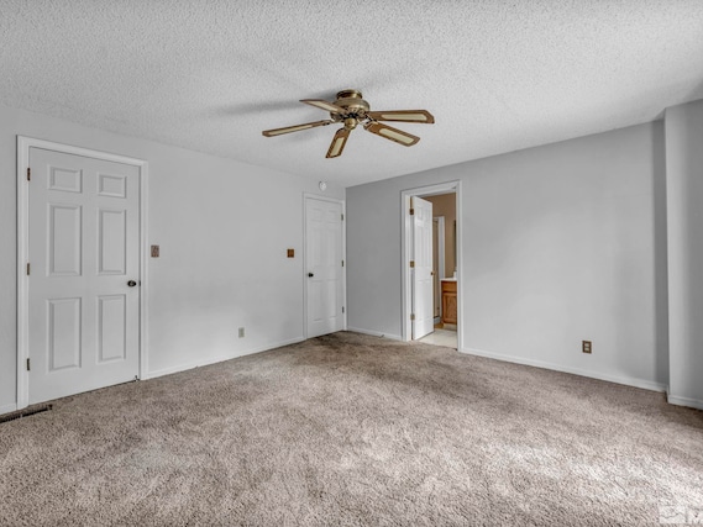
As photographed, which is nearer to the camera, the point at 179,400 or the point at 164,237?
the point at 179,400

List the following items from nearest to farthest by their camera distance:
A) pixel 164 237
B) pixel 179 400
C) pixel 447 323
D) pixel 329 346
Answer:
pixel 179 400, pixel 164 237, pixel 329 346, pixel 447 323

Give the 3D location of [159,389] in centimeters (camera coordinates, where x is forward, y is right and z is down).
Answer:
(293, -174, 114)

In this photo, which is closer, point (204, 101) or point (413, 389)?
point (204, 101)

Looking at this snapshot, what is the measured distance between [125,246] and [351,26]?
276cm

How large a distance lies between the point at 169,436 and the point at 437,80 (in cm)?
299

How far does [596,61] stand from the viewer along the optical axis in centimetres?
209

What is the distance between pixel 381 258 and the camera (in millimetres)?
5046

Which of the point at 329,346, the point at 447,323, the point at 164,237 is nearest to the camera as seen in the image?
the point at 164,237

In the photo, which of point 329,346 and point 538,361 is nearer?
point 538,361

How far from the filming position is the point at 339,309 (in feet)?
17.6

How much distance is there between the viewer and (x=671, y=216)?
9.10 ft

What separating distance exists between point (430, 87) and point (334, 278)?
11.1 ft

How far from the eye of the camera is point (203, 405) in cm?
261

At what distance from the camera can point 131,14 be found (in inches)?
62.3

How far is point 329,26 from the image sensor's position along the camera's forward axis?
1715 millimetres

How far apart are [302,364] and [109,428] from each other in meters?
1.84

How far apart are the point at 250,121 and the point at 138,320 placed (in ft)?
7.13

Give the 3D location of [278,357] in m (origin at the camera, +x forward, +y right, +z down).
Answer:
(3.94, -0.88, 1.13)

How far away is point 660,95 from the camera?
2.57 meters

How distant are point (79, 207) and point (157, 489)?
2.43 metres

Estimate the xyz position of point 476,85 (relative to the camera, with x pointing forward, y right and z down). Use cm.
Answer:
(236, 87, -125)

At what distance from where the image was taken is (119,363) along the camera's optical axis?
303 cm
